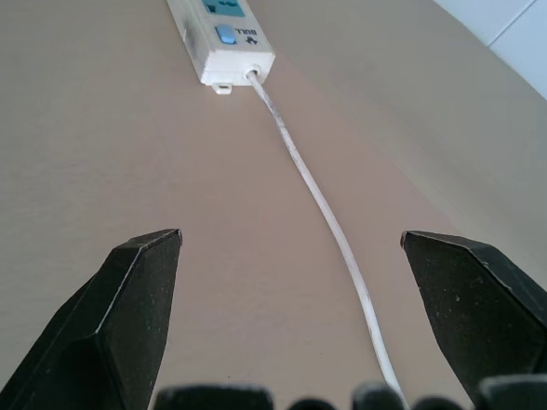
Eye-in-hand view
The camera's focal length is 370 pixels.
Which of the point at (142,37) and the point at (143,117) is at the front, depth-wise?
The point at (143,117)
Does the point at (427,304) sit beyond the 5 in mark from the camera? Reply YES or NO.
NO
Looking at this photo, is the point at (486,14) or the point at (115,218) farther from where the picture was taken?
The point at (486,14)
How distant is the point at (142,37) from the point at (143,117) in inches? No need to be exact.
4 in
